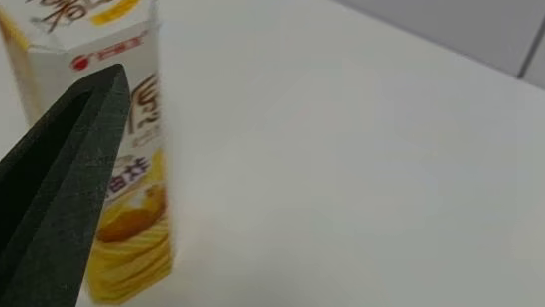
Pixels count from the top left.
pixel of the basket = Basket not found.
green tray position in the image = Not in frame.
